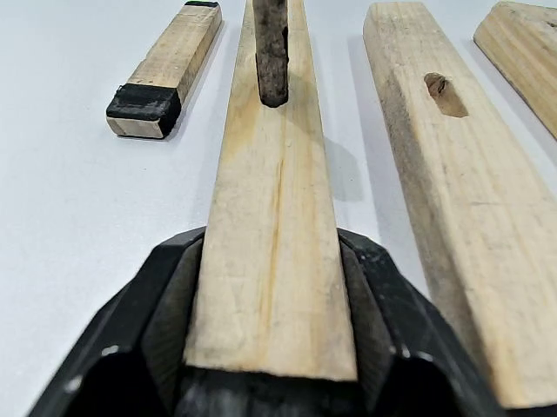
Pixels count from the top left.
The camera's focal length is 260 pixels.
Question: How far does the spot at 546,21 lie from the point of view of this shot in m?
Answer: I'd estimate 0.174 m.

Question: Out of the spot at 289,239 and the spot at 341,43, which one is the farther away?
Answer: The spot at 341,43 is more distant.

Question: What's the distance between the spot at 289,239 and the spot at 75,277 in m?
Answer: I get 0.081 m.

